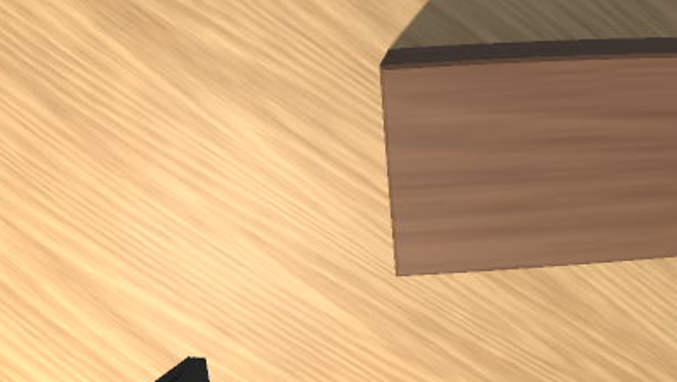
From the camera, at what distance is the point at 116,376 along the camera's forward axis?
10.73 inches

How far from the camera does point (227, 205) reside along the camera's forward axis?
24.7 cm

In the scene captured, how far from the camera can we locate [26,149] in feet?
0.82

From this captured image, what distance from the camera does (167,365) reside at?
268mm

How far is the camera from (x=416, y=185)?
0.624 ft

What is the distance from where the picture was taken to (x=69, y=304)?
26.6 centimetres

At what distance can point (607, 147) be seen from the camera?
7.14 inches

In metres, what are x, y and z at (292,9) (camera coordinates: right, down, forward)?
(-0.015, -0.056, 0.226)

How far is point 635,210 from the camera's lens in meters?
0.18
